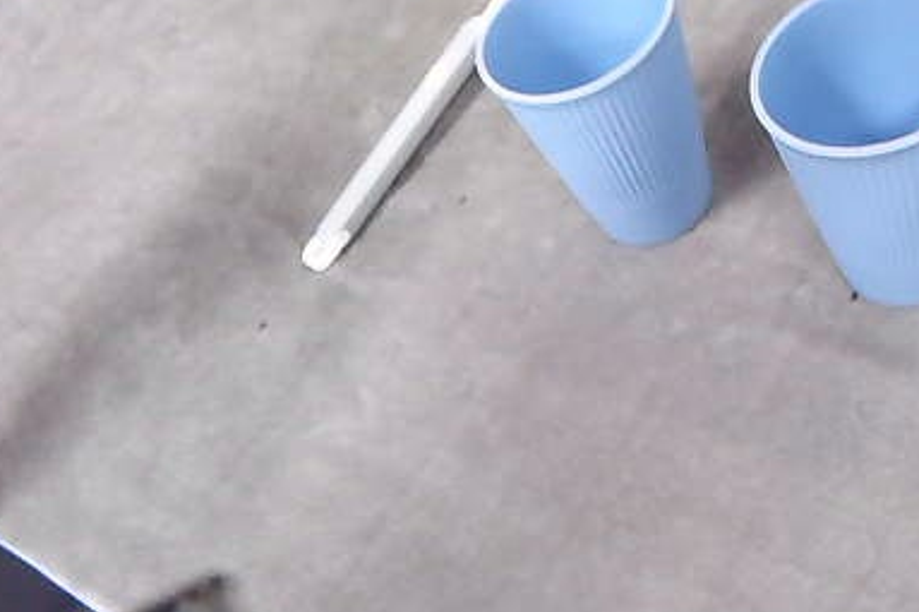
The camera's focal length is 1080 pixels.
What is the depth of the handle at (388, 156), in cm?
60.7
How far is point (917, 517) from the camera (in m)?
0.388
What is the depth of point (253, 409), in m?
0.530
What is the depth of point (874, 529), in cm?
39.1
